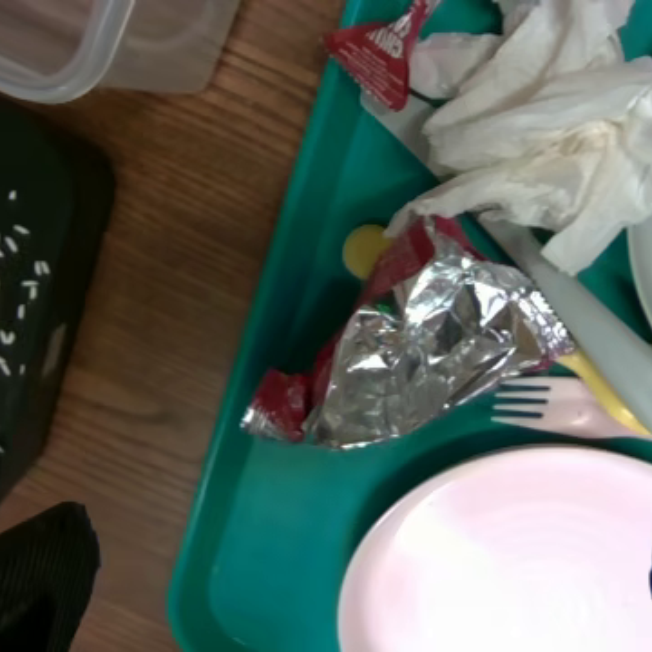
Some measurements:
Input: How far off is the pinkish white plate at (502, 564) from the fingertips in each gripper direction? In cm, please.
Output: 5.7cm to the right, 14.2cm down, 12.2cm forward.
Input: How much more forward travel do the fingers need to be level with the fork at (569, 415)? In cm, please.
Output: About 13.0cm.
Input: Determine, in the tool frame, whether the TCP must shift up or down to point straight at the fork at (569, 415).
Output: Down.
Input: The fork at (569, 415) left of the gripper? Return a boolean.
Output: False
